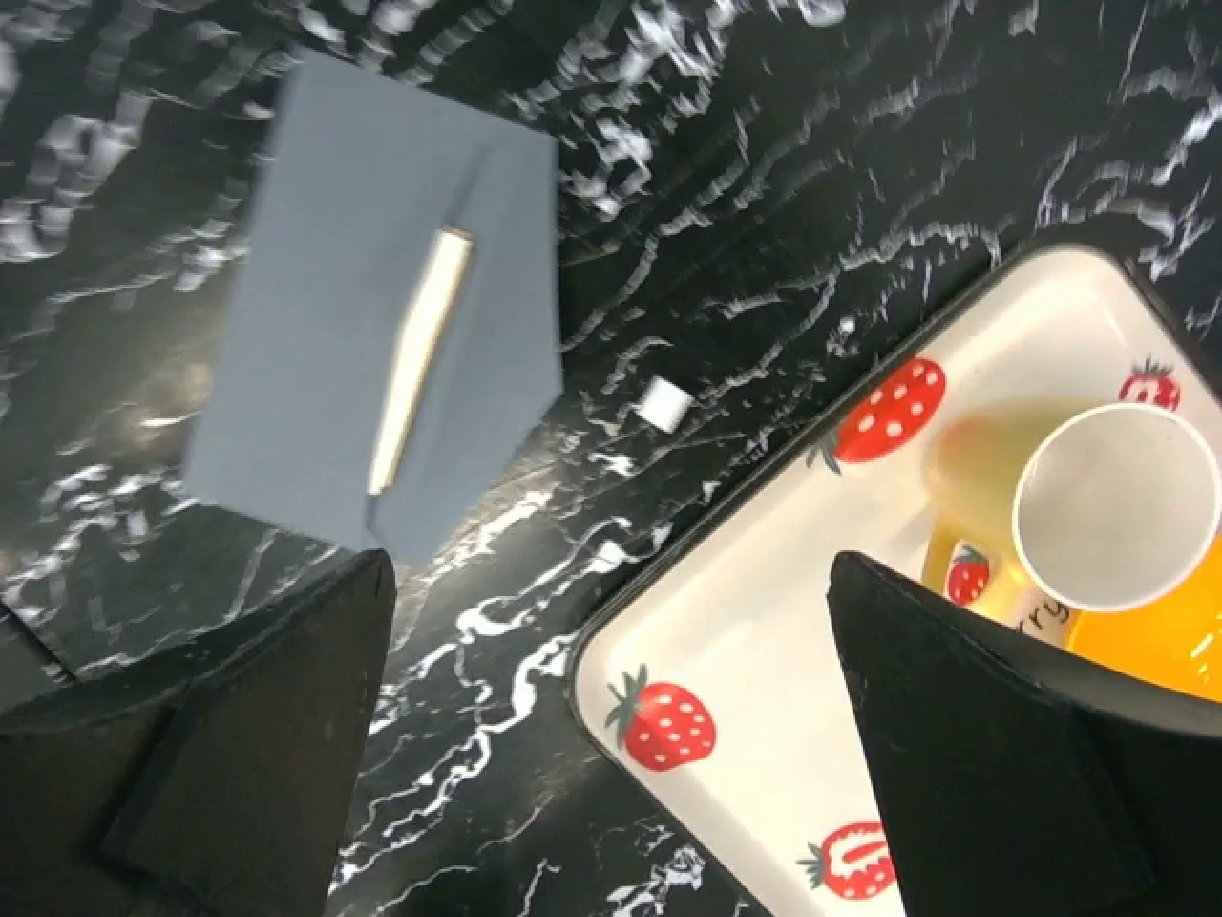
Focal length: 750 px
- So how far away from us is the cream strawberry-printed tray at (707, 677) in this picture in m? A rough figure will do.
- 0.39 m
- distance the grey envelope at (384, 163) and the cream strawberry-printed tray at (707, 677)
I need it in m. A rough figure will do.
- 0.30 m
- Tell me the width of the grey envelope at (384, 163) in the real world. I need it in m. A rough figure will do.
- 0.16 m
